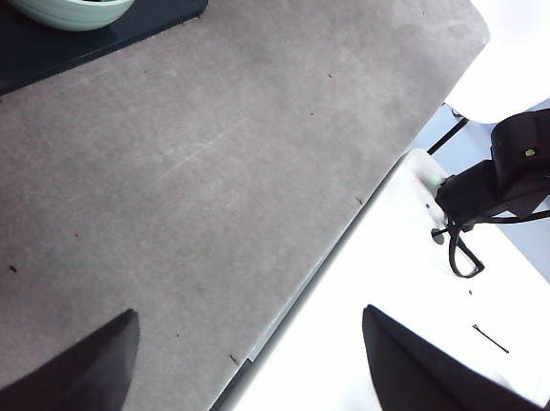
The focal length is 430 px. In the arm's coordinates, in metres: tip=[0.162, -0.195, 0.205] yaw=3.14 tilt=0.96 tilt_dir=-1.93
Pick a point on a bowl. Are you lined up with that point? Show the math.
Bowl: pixel (53, 10)
Spot straight below the gripper: (121, 398)
Error right in the image ≈ -0.092 m
Error up in the image ≈ 0.238 m
Image right, in the arm's axes = (cos(yaw), sin(yaw)) = (cos(3.14), sin(3.14)) = (-1.000, 0.002)
Image up, in the arm's axes = (-sin(yaw), cos(yaw)) = (-0.002, -1.000)
Move = error right × image right + error up × image up = -0.092 × (-1.000, 0.002) + 0.238 × (-0.002, -1.000) = (0.092, -0.238) m
Goal = tip + move = (0.162, -0.195) + (0.092, -0.238) = (0.254, -0.433) m
Distance to move = √(0.092² + (-0.238)²) = 0.255 m
Lined up (within 0.02 m)? 0.255 ≥ 0.02, so no
